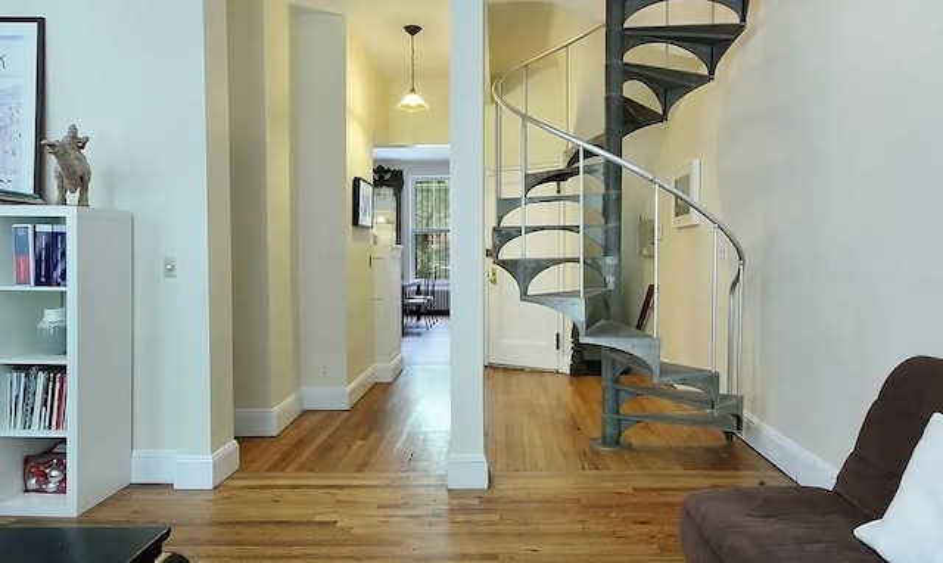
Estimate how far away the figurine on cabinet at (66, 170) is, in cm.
278.9
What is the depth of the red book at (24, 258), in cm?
276.0
